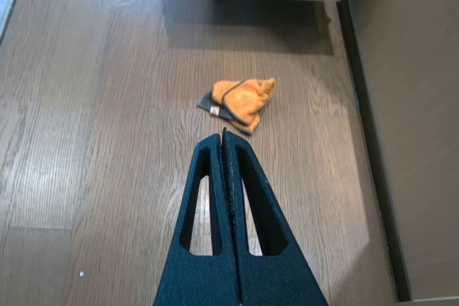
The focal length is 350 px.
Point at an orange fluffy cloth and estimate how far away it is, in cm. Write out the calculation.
Location: (242, 97)
Edges: (218, 81), (261, 107)
Apparent size = sqrt((261 - 218)**2 + (107 - 81)**2) = 50 px
True size ~ 12.0 cm
Distance from the camera = focal length * true size / apparent size = 350 * 12.0 / 50 = 84.0 cm
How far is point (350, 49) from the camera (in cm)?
90.1
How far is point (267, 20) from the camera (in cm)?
97.1
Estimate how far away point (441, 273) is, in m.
0.561
